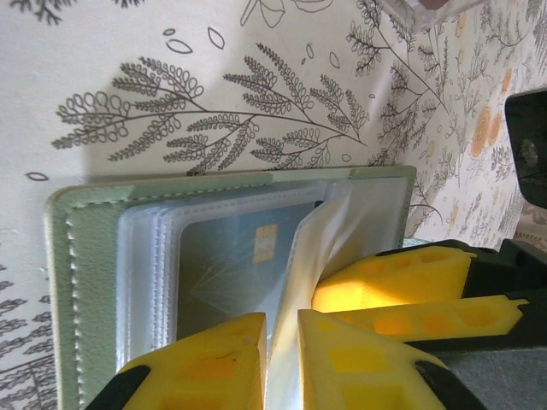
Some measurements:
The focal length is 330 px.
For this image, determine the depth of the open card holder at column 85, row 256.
69 millimetres
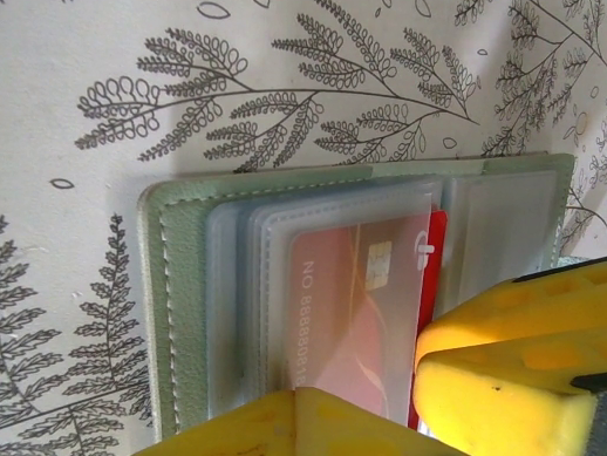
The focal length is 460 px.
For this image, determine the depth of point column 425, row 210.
114 millimetres
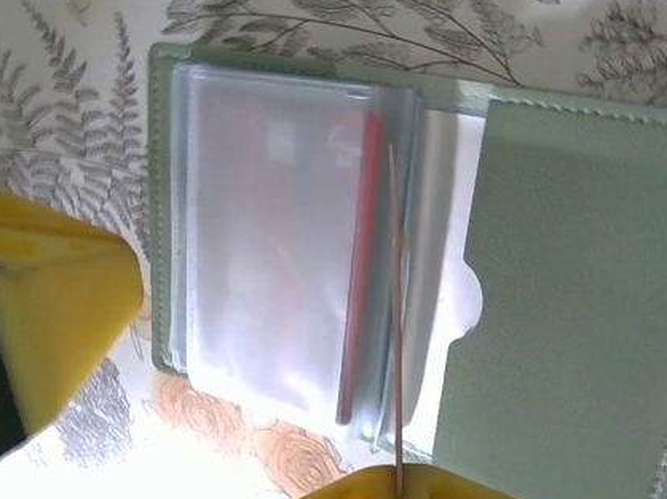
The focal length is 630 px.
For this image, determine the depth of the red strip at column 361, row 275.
158 millimetres
